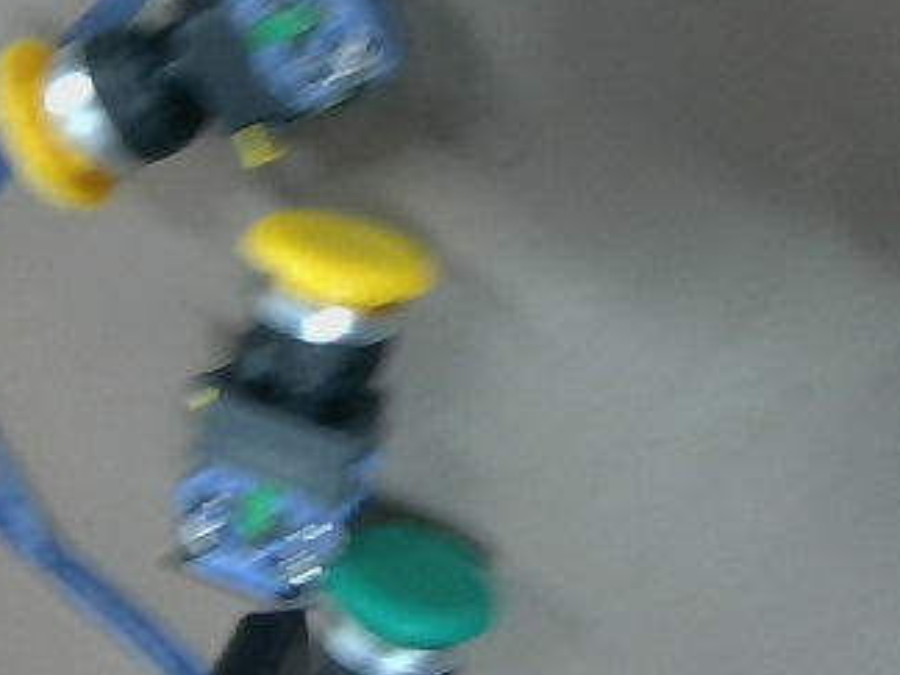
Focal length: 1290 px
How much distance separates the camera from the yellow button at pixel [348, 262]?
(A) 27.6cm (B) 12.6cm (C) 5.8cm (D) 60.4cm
(A) 27.6cm

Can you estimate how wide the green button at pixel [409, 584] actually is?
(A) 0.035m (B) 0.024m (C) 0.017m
(A) 0.035m

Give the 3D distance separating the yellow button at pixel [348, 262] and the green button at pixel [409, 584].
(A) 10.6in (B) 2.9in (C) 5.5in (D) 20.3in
(B) 2.9in

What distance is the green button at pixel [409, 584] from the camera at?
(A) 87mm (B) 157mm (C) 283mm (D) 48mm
(C) 283mm

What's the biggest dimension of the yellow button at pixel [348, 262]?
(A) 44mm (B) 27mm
(A) 44mm

